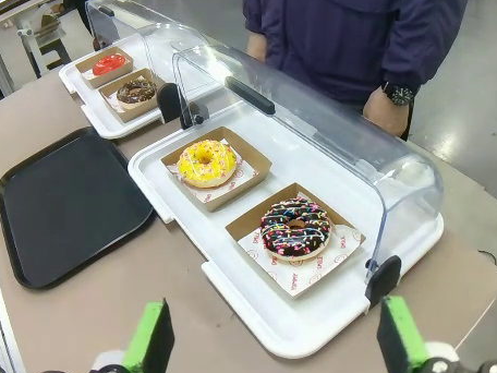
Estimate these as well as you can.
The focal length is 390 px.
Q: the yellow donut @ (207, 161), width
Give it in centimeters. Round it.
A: 9 centimeters
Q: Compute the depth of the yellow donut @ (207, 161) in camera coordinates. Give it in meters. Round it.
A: 0.64 meters
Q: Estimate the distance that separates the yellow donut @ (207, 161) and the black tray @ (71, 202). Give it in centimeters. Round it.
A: 26 centimeters
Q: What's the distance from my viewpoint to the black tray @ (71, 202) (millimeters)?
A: 643 millimeters
